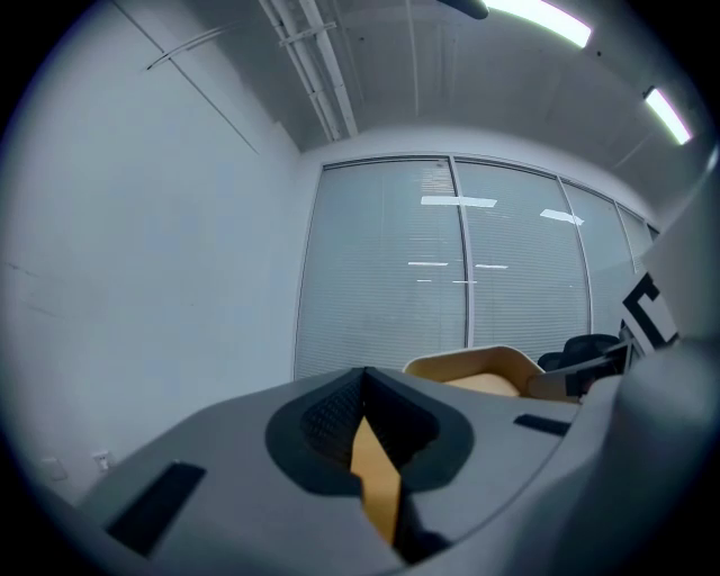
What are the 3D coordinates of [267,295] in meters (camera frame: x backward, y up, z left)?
(-0.962, -0.044, 0.570)

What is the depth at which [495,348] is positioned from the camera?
0.527 feet

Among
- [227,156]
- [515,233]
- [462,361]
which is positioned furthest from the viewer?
[515,233]

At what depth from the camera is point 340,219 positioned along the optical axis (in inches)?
41.58

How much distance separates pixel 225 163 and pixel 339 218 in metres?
0.726

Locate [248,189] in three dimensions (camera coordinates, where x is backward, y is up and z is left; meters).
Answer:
(-0.777, 0.558, 0.634)

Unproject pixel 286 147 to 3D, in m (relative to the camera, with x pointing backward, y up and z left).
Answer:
(-1.033, 1.089, 0.574)

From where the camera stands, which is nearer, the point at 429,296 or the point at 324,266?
the point at 429,296

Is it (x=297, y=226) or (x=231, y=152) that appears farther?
(x=297, y=226)

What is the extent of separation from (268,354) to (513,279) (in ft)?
4.976

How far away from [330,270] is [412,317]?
54.5 centimetres

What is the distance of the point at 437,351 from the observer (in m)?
0.823

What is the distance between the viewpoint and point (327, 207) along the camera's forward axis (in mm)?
1091

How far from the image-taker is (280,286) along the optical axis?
3.318ft

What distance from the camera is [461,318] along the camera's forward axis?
32.53 inches

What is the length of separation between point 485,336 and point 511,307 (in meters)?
0.236

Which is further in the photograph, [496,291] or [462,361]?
[496,291]

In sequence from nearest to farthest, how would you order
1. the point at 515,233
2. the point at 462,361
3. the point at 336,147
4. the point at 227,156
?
the point at 462,361
the point at 227,156
the point at 515,233
the point at 336,147

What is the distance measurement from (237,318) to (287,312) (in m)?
0.289

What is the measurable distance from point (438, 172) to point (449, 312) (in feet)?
3.122

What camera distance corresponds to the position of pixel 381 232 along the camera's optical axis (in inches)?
38.99

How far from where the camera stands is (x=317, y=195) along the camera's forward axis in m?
1.127

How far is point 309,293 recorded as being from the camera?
1006 mm
